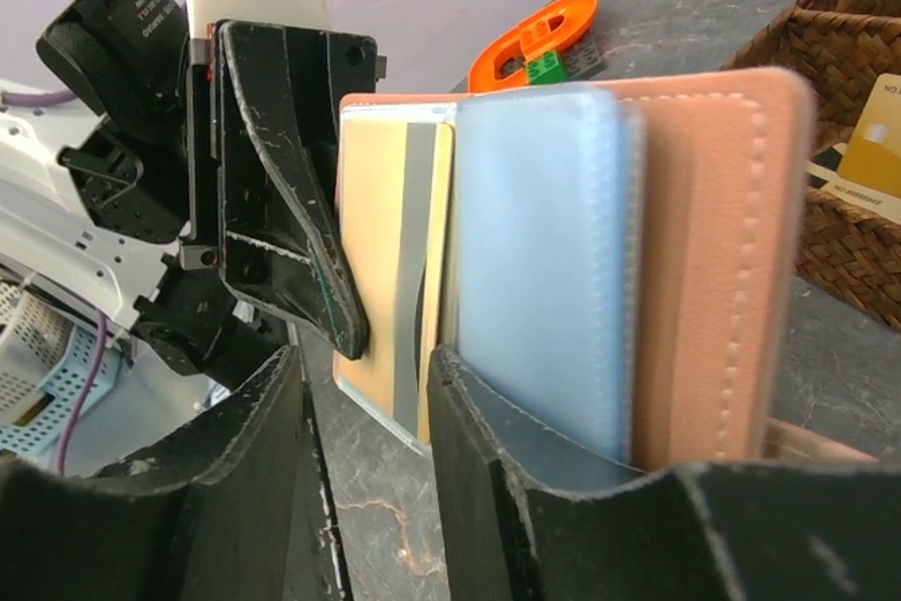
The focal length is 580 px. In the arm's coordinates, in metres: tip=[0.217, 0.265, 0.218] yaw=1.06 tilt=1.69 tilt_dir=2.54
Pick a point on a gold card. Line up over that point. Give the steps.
Gold card: at (894, 156)
Going straight down, the gripper lands at: (414, 398)
Gap right in the image ≈ 0.190 m
Gap up in the image ≈ 0.158 m
Image right, in the arm's axes = (cos(yaw), sin(yaw)) = (cos(1.06), sin(1.06)) = (0.489, 0.872)
Image up, in the arm's axes = (-sin(yaw), cos(yaw)) = (-0.872, 0.489)
Move = gap right × image right + gap up × image up = 0.190 × (0.489, 0.872) + 0.158 × (-0.872, 0.489) = (-0.045, 0.243) m
New position = tip + move = (0.217, 0.265) + (-0.045, 0.243) = (0.172, 0.508) m
Distance to move = √((-0.045)² + 0.243²) = 0.247 m
Lined up before moving (within 0.02 m)? 0.247 ≥ 0.02, so no
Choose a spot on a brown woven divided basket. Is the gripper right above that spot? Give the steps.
Brown woven divided basket: at (858, 31)
Going straight down, the gripper lands at: (414, 398)
Gap right in the image ≈ 0.201 m
Gap up in the image ≈ 0.195 m
Image right, in the arm's axes = (cos(yaw), sin(yaw)) = (cos(1.06), sin(1.06)) = (0.489, 0.872)
Image up, in the arm's axes = (-sin(yaw), cos(yaw)) = (-0.872, 0.489)
Move = gap right × image right + gap up × image up = 0.201 × (0.489, 0.872) + 0.195 × (-0.872, 0.489) = (-0.072, 0.271) m
New position = tip + move = (0.217, 0.265) + (-0.072, 0.271) = (0.145, 0.536) m
Distance to move = √((-0.072)² + 0.271²) = 0.280 m
Lined up (within 0.02 m)? 0.280 ≥ 0.02, so no
